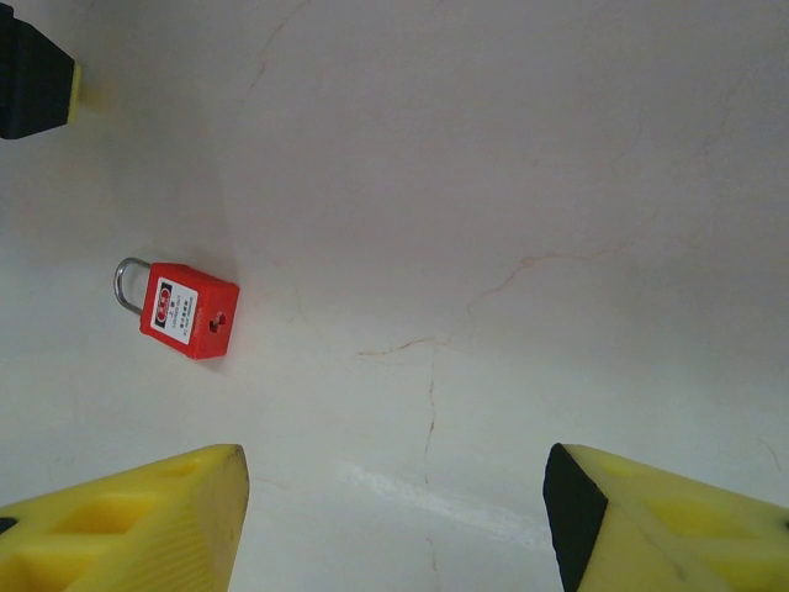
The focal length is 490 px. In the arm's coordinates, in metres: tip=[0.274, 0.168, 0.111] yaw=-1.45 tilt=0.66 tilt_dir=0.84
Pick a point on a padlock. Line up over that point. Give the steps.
Padlock: at (188, 313)
Where the gripper would land: (517, 390)
Gap right in the picture ~ -0.155 m
Gap up in the picture ~ 0.026 m
Picture right, in the arm's axes = (cos(yaw), sin(yaw)) = (cos(-1.45), sin(-1.45)) = (0.121, -0.993)
Picture up, in the arm's axes = (-sin(yaw), cos(yaw)) = (0.993, 0.121)
Move = gap right * picture right + gap up * picture up = -0.155 * (0.121, -0.993) + 0.026 * (0.993, 0.121) = (0.007, 0.157) m
Goal = tip + move = (0.274, 0.168) + (0.007, 0.157) = (0.281, 0.325) m
Length of the move = sqrt(0.007**2 + 0.157**2) = 0.157 m
Already lined up (within 0.02 m)? 0.157 >= 0.02, so no
